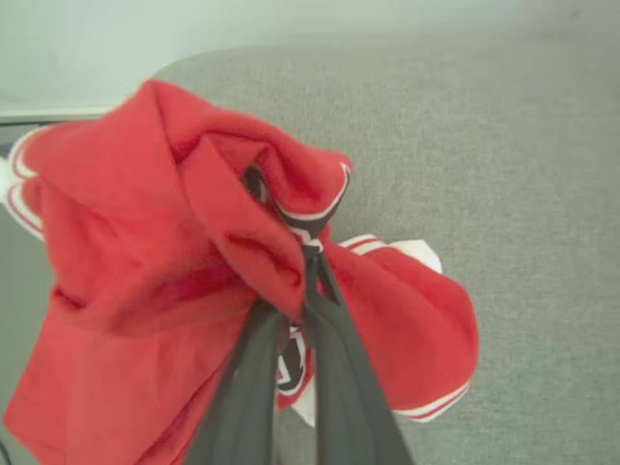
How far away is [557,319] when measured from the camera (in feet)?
0.530

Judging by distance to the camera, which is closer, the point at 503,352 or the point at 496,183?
the point at 503,352

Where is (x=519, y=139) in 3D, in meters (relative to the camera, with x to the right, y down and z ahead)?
(0.122, -0.055, 0.188)

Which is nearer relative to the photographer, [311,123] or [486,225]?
[486,225]

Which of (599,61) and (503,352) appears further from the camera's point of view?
(599,61)

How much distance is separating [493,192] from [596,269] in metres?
0.063

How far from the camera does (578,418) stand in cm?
15.2

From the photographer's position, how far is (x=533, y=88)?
198 millimetres

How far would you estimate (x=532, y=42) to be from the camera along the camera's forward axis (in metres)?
0.211

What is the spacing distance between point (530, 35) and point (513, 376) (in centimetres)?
26.5

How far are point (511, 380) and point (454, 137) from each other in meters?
0.135

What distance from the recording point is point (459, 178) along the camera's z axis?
0.186 meters

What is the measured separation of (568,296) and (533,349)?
0.105ft

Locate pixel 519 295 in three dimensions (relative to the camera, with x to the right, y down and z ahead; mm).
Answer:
(107, 32, 166)

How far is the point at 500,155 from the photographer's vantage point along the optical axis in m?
0.186

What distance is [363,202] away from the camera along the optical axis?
0.190m

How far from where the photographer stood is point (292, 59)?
0.232 m

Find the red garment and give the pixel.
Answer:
(126, 259)
